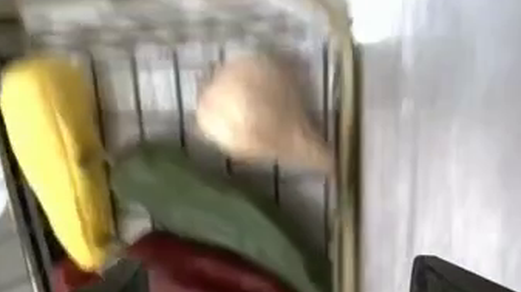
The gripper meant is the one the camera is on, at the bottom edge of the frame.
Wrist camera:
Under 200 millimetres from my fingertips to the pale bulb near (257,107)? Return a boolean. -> true
